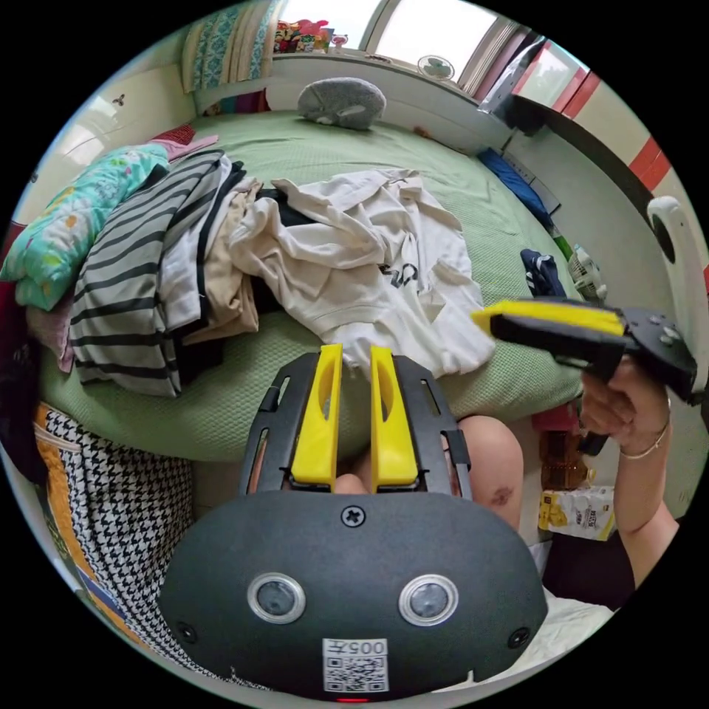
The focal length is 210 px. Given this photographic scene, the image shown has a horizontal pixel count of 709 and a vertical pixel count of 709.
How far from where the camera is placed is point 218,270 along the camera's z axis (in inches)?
8.16

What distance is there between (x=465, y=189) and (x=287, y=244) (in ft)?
2.758

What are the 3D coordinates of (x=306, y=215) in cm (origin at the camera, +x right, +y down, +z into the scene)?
(-9.1, -26.0, 31.4)

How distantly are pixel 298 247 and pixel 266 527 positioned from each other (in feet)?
0.997

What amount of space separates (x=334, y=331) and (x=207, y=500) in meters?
0.811

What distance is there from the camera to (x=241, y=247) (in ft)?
0.664

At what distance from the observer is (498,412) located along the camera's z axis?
369mm

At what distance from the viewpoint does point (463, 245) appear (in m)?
0.432

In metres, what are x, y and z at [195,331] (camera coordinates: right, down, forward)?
(-0.189, -0.033, 0.198)

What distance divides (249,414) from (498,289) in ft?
1.891

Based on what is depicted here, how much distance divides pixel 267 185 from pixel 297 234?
26.1cm

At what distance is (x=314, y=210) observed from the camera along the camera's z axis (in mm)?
310

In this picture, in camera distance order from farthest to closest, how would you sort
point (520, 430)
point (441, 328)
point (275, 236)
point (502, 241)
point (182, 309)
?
point (520, 430), point (502, 241), point (441, 328), point (275, 236), point (182, 309)

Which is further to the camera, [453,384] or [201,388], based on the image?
[453,384]

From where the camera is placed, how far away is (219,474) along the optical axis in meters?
0.583

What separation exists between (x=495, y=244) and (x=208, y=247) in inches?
27.76

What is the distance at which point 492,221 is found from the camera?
0.537 metres

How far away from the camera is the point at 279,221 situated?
0.769 ft

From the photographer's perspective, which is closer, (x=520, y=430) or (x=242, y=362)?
(x=242, y=362)

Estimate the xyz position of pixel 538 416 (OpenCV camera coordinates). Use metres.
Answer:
(1.128, 0.350, 0.954)

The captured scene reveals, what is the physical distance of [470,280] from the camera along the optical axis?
0.373m

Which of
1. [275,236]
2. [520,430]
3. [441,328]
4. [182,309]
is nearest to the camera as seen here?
[182,309]

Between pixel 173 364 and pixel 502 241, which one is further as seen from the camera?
pixel 502 241
